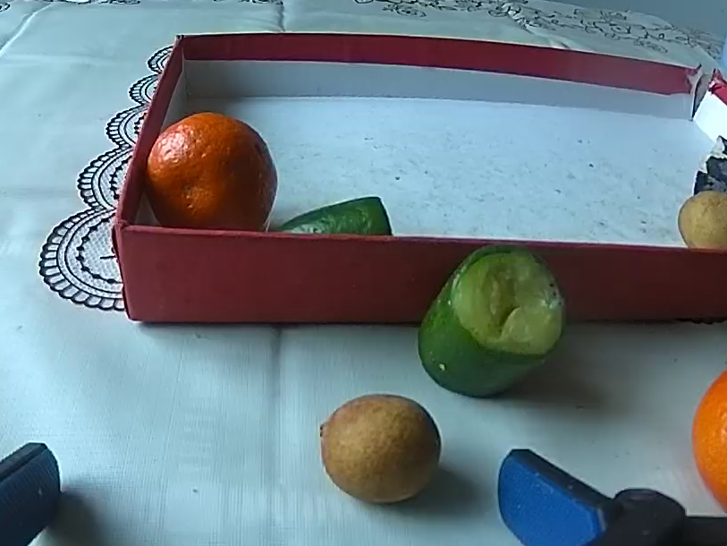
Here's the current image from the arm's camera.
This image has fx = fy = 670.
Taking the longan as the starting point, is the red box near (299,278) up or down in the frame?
up
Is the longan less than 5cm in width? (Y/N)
Y
